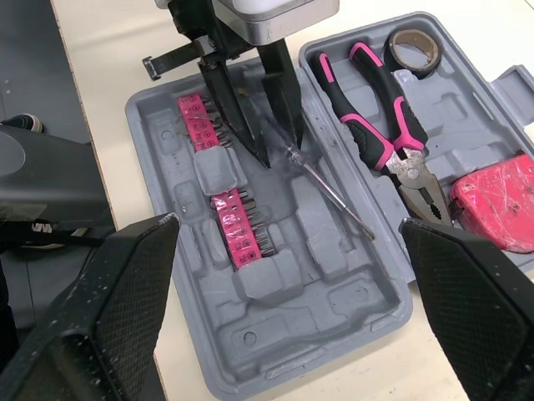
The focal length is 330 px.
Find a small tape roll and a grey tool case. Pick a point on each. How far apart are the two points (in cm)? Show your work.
Small tape roll: at (420, 39), depth ≈ 25.4 cm
Grey tool case: at (273, 319), depth ≈ 18.5 cm
Difference in the image plane ≈ 22.6 cm
Depth difference = 25.4 - 18.5 = 6.9 cm
Straight-line distance = √(difference in the image plane² + depth difference²) = √(22.6² + 6.9²) = 23.6 cm
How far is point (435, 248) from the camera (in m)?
0.083
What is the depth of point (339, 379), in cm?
18.0
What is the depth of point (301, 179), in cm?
20.6
